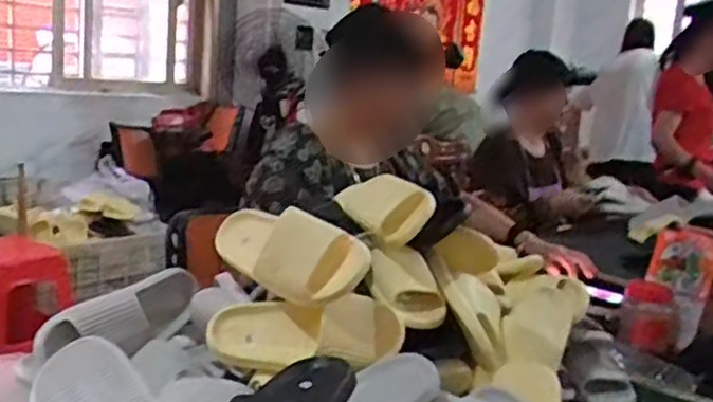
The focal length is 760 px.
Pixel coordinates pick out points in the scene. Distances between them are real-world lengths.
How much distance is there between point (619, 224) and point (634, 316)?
3.720 feet

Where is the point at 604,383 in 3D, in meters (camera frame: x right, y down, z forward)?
(0.451, 0.332, 1.377)

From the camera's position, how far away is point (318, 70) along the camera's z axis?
1770mm

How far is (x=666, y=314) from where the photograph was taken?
1.69m

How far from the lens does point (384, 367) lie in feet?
3.23

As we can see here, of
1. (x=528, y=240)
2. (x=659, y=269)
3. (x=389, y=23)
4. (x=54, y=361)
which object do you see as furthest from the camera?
(x=528, y=240)

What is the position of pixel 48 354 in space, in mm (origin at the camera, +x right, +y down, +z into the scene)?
(-411, 205, 1008)

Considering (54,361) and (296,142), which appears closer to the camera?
(54,361)

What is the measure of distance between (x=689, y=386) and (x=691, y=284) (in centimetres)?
28.3

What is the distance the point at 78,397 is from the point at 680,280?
139.1 centimetres

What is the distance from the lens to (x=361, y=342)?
101.1cm

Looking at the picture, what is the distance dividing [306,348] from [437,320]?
20.9cm

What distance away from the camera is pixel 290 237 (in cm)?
95.2

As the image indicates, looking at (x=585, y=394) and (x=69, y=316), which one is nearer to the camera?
(x=69, y=316)

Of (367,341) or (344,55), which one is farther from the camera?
(344,55)

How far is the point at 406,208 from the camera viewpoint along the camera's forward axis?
107.8 cm

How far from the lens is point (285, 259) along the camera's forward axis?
37.88 inches

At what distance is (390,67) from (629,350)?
0.82 metres

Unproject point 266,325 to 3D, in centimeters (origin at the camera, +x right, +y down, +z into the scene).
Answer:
(-11.8, 16.3, 99.0)

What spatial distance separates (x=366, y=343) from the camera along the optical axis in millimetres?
1014

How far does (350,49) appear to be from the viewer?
167.6cm

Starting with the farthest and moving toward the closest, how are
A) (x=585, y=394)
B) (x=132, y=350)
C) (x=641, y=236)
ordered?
(x=641, y=236) > (x=585, y=394) > (x=132, y=350)

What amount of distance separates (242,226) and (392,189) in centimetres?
22.5
